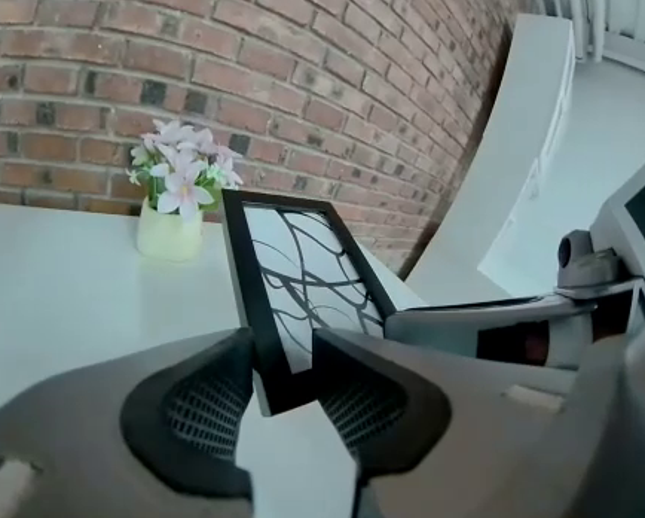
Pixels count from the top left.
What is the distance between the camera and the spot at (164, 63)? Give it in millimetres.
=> Approx. 216 millimetres
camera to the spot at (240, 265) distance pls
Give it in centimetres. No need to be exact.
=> Approx. 12 centimetres
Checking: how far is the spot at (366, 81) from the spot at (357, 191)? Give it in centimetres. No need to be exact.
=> Approx. 30 centimetres
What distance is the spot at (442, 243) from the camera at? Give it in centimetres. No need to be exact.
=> Approx. 99 centimetres
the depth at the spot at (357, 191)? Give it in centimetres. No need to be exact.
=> Approx. 65 centimetres
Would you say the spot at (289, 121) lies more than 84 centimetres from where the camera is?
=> No
